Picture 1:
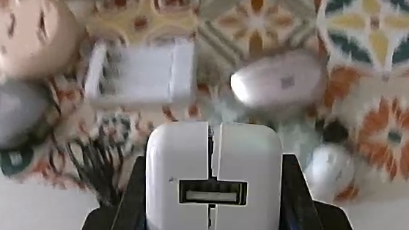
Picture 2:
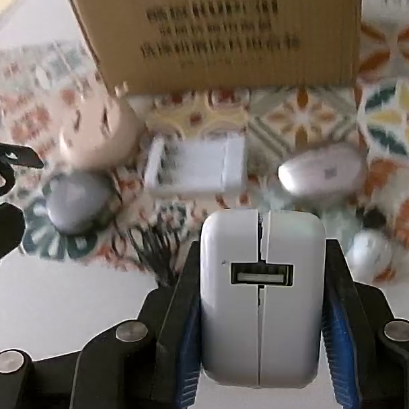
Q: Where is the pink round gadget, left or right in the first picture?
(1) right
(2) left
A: (2)
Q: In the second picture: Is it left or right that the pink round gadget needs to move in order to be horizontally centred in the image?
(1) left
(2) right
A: (2)
